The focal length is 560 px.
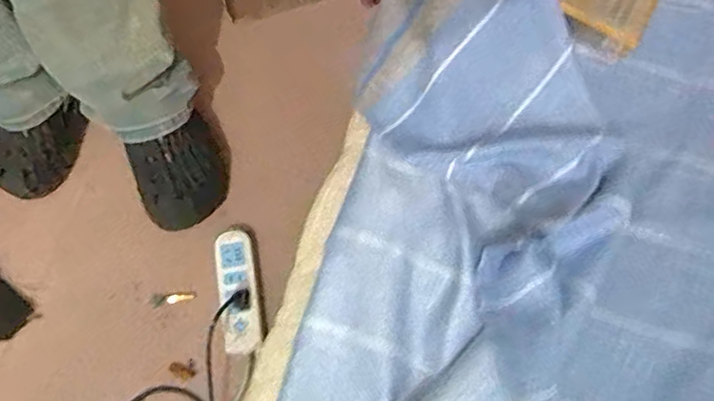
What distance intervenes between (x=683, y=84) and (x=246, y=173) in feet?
2.655

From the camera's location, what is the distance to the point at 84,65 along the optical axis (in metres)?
0.687

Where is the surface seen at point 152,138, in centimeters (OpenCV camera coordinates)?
(-27.8, -8.4, 76.6)

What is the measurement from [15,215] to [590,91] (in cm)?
79.3

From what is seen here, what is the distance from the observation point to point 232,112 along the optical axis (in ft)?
3.542

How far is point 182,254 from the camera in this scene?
80.1cm

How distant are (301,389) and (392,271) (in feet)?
0.298

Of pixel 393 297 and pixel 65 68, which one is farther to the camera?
pixel 65 68

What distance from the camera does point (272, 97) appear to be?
108.8cm

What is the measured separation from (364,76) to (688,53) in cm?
22.9

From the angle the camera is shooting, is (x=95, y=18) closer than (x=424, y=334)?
No

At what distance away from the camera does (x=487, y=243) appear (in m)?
0.354

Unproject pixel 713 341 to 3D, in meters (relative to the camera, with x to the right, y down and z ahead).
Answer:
(0.220, 0.087, 0.348)

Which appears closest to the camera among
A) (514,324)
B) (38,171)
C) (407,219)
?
(514,324)

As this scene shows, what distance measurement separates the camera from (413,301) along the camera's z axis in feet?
1.183

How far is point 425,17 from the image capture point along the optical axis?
1.334 feet

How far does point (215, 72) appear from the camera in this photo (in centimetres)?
88.3

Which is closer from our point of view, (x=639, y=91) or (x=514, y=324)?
(x=514, y=324)

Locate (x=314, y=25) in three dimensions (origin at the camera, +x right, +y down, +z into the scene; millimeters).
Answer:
(-80, -329, 1061)

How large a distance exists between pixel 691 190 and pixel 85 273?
758 mm

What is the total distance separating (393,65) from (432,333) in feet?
0.626

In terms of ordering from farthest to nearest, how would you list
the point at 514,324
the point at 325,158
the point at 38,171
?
the point at 325,158 → the point at 38,171 → the point at 514,324

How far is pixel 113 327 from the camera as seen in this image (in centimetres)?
79.1
